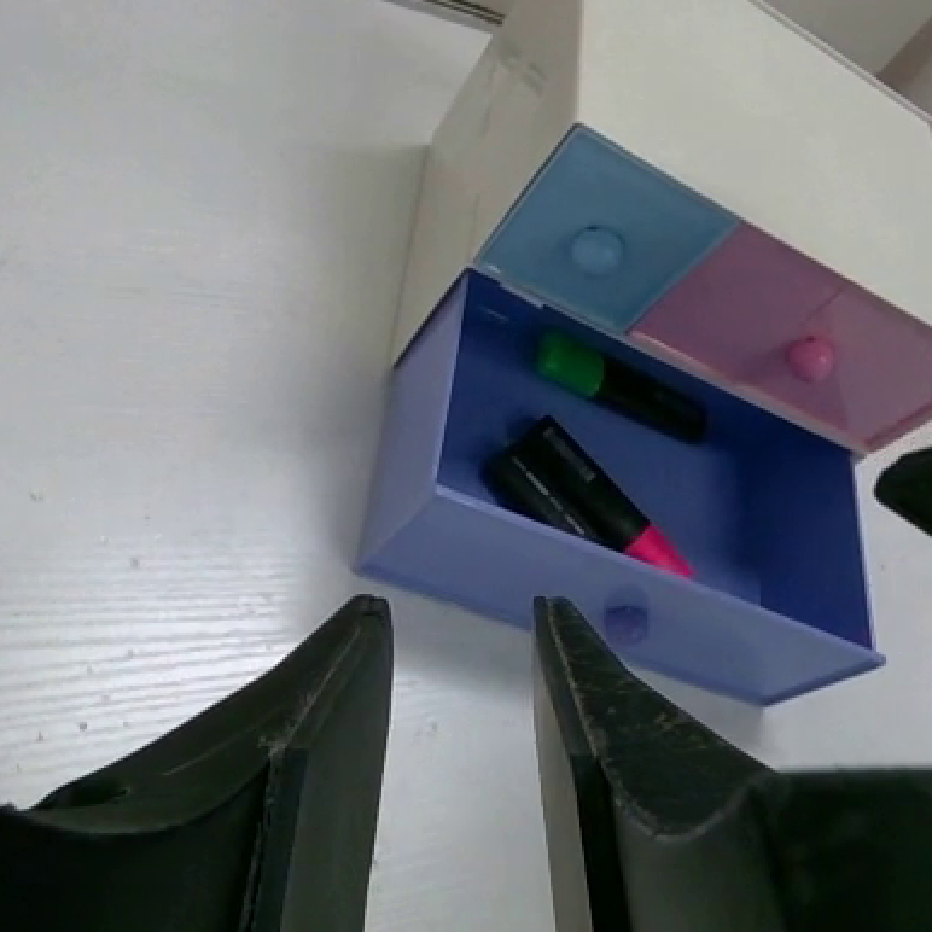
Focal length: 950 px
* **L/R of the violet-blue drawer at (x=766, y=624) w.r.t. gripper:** Right.
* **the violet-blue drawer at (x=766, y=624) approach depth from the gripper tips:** 5.1 in.
